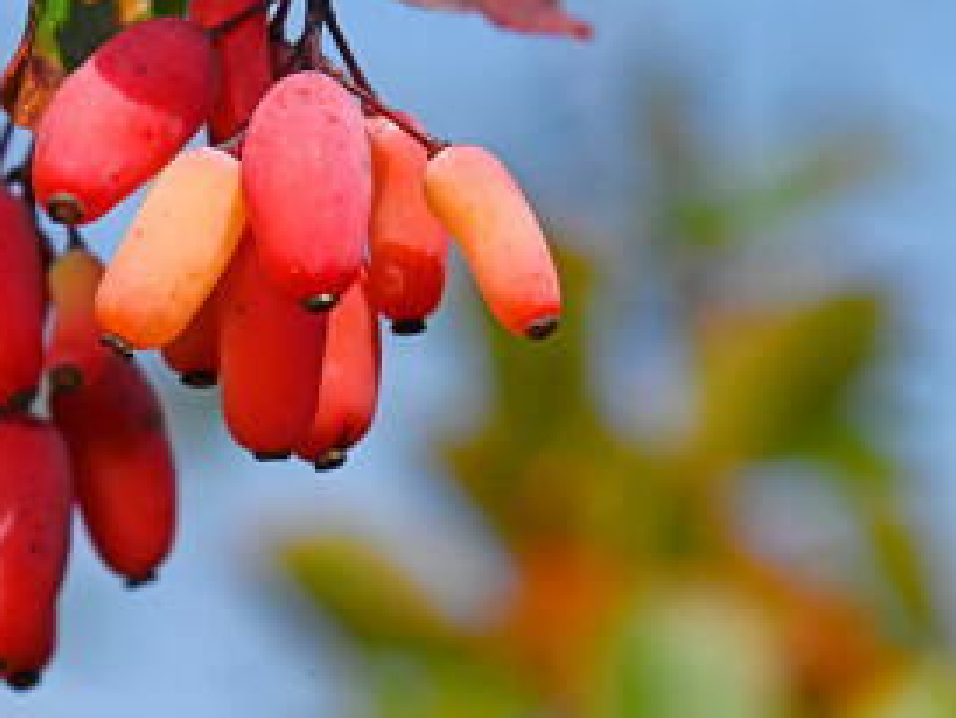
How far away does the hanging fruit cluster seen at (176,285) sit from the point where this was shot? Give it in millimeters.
127
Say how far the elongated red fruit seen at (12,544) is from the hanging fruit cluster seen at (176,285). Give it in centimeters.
1.5
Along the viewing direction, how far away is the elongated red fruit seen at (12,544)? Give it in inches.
5.3
